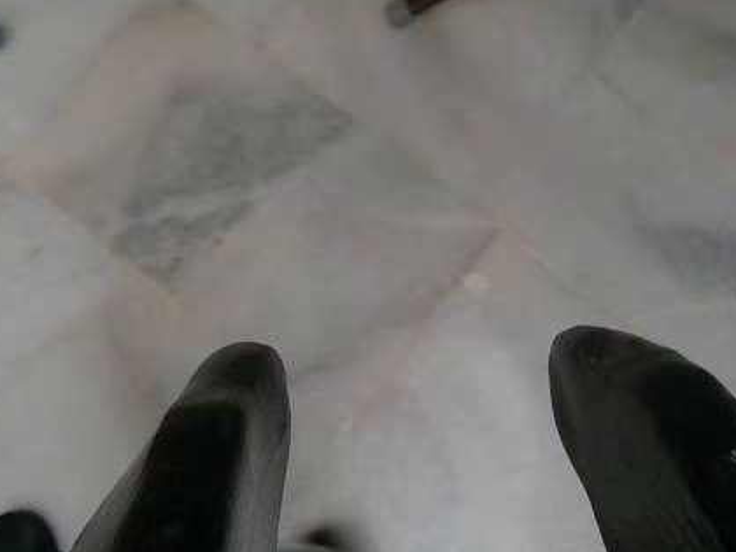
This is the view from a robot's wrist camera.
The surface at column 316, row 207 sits 69.1 cm from the camera.
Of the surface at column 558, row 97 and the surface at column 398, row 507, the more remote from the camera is the surface at column 558, row 97.
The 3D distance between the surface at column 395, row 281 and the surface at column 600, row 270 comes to 19.7 cm.
